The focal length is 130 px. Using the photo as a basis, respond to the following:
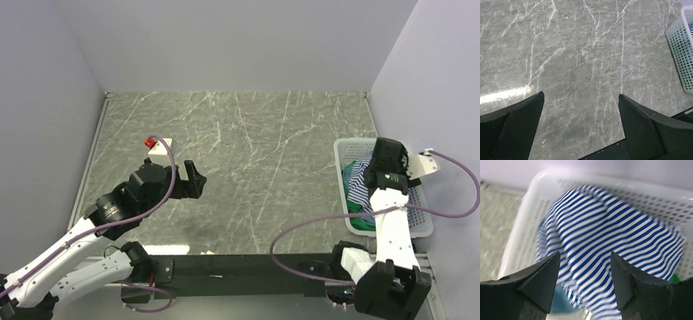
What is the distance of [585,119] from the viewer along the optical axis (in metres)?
0.37

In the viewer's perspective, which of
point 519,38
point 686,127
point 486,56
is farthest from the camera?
point 519,38

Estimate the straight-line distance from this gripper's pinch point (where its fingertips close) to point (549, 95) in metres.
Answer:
0.22

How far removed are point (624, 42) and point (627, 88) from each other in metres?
0.17

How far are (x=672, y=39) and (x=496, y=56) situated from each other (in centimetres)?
61.5

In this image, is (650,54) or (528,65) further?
(650,54)

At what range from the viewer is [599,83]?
40.8 cm

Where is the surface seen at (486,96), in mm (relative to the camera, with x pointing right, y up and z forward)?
(-236, -37, 304)

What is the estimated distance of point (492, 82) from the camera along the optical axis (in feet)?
1.03

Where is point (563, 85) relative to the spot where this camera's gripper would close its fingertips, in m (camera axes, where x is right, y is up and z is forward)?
(-0.058, 0.005, 0.219)

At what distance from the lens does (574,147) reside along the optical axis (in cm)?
34.6

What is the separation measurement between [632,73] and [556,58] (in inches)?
10.40

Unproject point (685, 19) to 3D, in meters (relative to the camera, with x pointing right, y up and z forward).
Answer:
(0.341, 0.210, 0.443)

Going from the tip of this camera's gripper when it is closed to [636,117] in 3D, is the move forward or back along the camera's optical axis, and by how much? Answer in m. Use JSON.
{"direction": "back", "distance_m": 0.052}

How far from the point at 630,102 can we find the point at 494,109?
0.32 meters

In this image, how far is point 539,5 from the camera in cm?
39.1

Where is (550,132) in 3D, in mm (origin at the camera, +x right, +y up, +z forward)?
(-93, -134, 334)

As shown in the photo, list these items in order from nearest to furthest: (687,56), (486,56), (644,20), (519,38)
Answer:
(486,56) → (519,38) → (687,56) → (644,20)

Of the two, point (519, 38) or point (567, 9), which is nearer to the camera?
point (519, 38)

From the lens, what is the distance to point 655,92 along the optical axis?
47.4 centimetres

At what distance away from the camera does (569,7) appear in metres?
0.42

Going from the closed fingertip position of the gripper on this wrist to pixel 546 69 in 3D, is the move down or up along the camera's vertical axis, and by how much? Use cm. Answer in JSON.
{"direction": "up", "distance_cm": 5.0}

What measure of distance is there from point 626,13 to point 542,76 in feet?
1.32

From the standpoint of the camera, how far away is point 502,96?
0.32m

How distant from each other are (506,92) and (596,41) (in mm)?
303

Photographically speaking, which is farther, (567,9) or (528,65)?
(567,9)

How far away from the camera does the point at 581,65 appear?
1.306 feet
